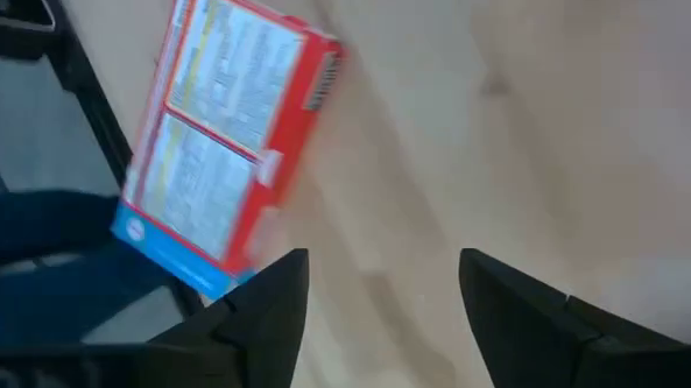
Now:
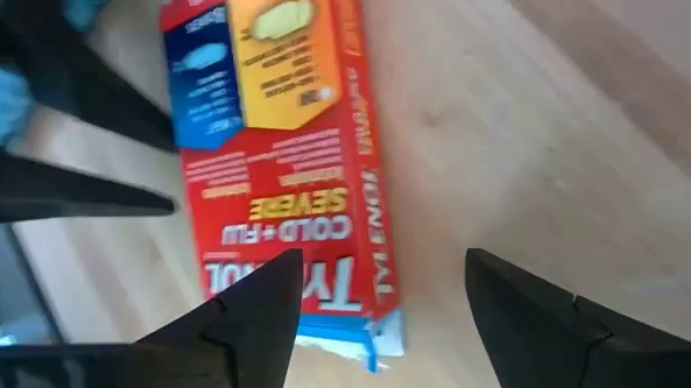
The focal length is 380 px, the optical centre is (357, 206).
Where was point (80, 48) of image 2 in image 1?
out of view
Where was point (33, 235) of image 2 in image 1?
out of view
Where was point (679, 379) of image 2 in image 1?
on the gripper
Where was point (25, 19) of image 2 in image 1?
out of view
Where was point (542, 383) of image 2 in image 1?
on the gripper
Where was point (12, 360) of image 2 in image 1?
on the gripper
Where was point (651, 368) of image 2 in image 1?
on the gripper
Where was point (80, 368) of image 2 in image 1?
on the gripper
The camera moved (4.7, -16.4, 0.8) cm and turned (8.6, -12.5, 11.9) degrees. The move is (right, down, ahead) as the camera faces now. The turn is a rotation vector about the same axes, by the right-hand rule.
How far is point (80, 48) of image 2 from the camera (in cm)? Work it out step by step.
Same point in image 1: out of view, so can't triangulate
Depth by eye ≈ 13.1 cm
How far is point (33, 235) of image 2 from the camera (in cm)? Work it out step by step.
Same point in image 1: out of view, so can't triangulate
Depth by eye ≈ 26.3 cm
